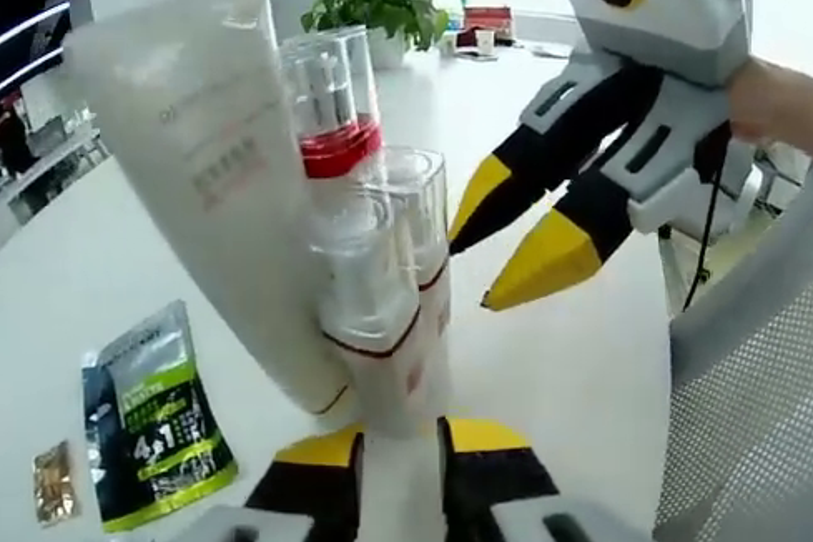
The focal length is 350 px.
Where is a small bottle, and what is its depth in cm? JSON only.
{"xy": [368, 301], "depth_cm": 9.7}
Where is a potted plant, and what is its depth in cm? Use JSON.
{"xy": [389, 2], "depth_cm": 69.1}
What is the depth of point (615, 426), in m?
0.144
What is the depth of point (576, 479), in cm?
12.8
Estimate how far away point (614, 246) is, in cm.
11.0
